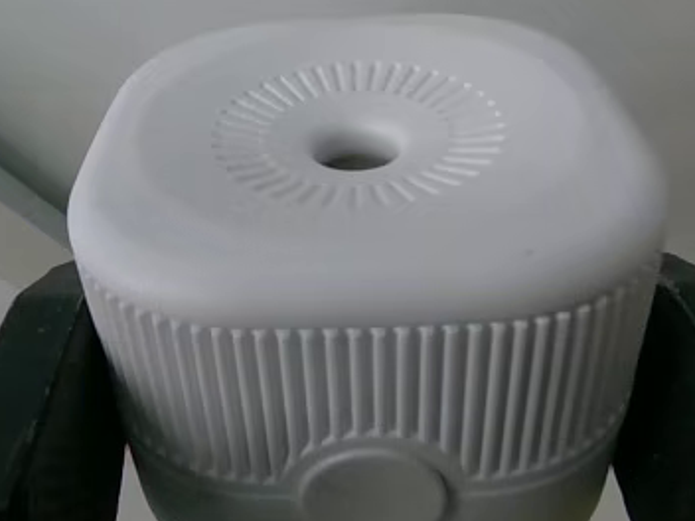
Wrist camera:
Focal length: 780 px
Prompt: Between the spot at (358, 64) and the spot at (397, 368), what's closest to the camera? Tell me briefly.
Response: The spot at (397, 368).

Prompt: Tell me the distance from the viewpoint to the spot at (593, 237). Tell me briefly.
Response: Close to 0.06 meters.

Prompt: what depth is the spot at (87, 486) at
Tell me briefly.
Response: Around 0.07 meters.

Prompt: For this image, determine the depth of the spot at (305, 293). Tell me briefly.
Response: About 0.06 meters from the camera.

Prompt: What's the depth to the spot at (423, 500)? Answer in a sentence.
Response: That's 0.07 meters.

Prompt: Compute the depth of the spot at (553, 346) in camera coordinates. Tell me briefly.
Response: Estimated at 0.07 meters.

